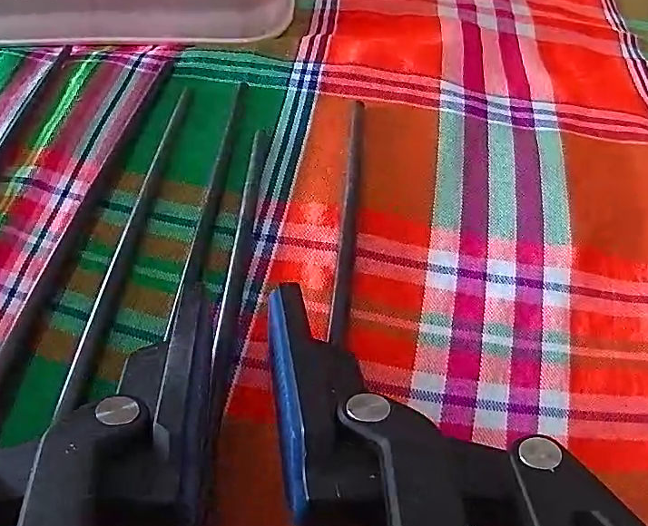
How far is point column 385, row 156 from where the picture was taken (metres)? Format: JSON -> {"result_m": 0.169}
Which is closest to the camera between point column 424, row 353 and point column 125, row 22? Format: JSON -> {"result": "point column 424, row 353"}
Report the depth value at point column 63, row 81. Use metres. Format: JSON -> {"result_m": 0.181}
Depth of point column 613, row 14 from the viewer (metres)? Format: JSON -> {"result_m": 0.220}
